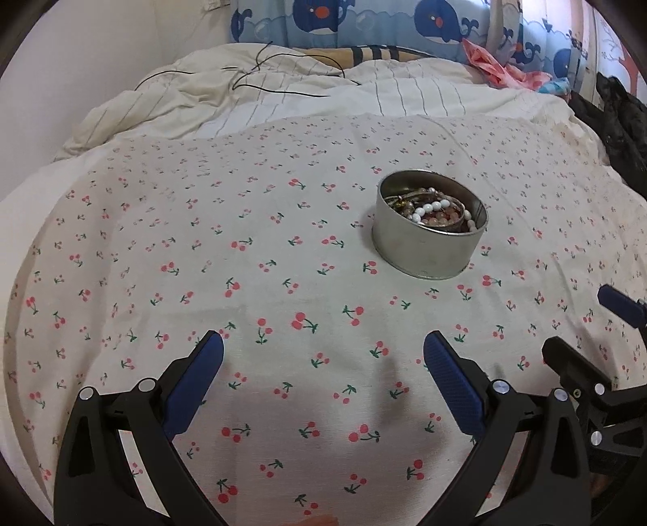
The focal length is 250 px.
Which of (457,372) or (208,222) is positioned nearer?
(457,372)

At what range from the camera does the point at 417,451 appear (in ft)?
0.355

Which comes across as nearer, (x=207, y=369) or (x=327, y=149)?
(x=207, y=369)

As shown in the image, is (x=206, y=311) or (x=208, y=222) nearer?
(x=206, y=311)

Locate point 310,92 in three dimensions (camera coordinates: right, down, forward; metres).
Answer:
(-0.028, -0.438, 0.530)

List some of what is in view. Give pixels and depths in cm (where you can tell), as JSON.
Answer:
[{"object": "round silver tin", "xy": [428, 247], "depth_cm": 17.0}, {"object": "white bead bracelet", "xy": [438, 208]}, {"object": "cherry-print cloth", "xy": [242, 283], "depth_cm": 19.2}]

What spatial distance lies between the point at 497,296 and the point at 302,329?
0.515 feet

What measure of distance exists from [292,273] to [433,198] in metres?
0.143

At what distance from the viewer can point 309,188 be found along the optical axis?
0.262 metres

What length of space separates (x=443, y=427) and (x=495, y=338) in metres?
0.074

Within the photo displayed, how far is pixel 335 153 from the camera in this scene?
0.313m

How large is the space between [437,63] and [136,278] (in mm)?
1071

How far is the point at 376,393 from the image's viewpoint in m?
0.136

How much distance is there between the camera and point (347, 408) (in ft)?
0.438

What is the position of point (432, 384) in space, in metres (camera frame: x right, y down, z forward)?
(0.070, 0.077, 0.133)

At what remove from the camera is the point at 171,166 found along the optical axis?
361mm

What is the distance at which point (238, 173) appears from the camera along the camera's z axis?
0.956 ft

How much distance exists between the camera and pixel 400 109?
1.499 feet
